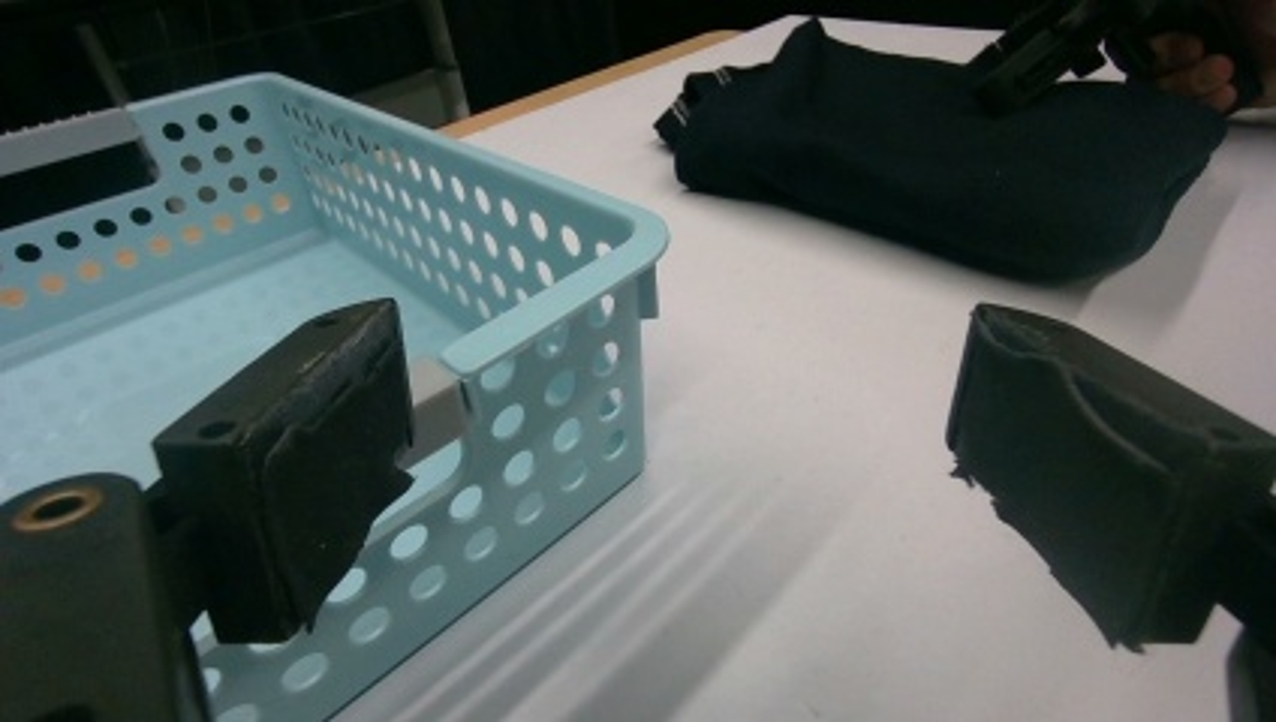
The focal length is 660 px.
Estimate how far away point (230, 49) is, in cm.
140.9
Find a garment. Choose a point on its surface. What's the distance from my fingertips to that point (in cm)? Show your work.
Where the fingertips would meet: pixel (696, 373), depth ≈ 11.2 cm
Garment: pixel (844, 130), depth ≈ 31.6 cm
Ahead = object depth - fingertip depth = 31.6 - 11.2 = 20.4 cm
Right of the fingertips ≈ 9.0 cm
Down from the fingertips ≈ -11.4 cm
Distance = sqrt(ahead^2 + right^2 + down^2) = sqrt(20.4^2 + 9.0^2 + (-11.4)^2) = 25.0 cm
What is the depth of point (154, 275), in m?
0.321
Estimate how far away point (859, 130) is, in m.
0.316
